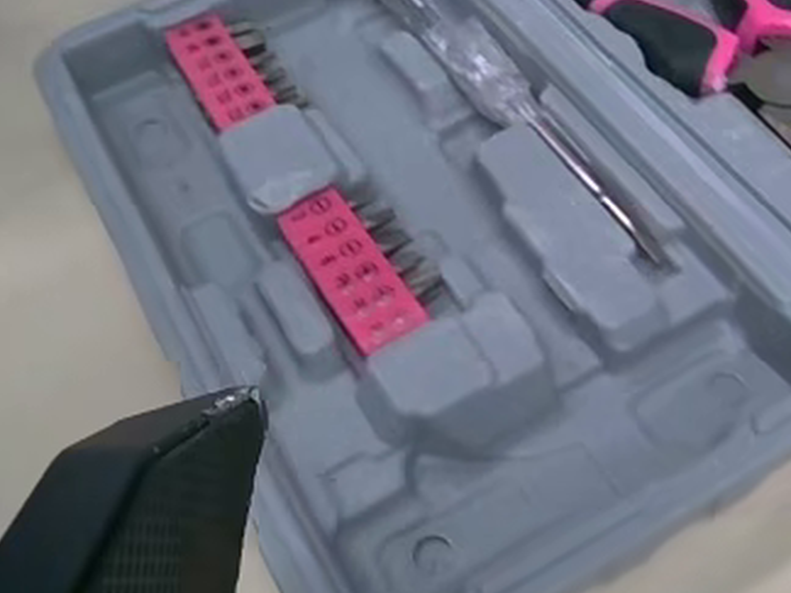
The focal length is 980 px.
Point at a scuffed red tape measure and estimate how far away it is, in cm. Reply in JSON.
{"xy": [355, 274], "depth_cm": 21.3}
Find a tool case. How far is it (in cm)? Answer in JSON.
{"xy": [582, 401], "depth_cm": 20.1}
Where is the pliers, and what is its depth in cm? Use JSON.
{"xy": [762, 59], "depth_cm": 24.7}
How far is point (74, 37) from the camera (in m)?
0.259
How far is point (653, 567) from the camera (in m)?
0.185
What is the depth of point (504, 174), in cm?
23.1
